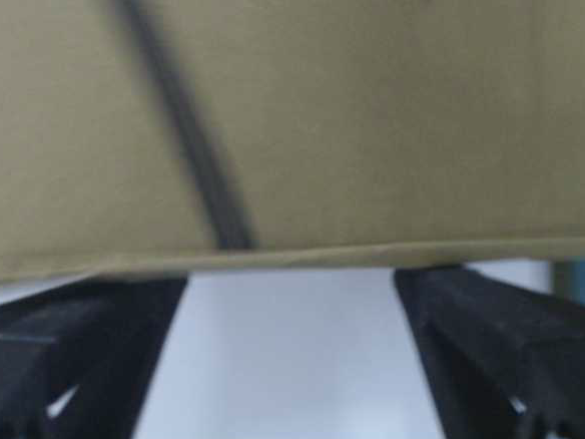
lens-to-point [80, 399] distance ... 12 centimetres.
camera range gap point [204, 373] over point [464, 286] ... 16 centimetres.
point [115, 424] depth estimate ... 12 centimetres.
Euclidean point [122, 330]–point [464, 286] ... 6 centimetres.
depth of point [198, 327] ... 27 centimetres.
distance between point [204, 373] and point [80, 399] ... 15 centimetres.
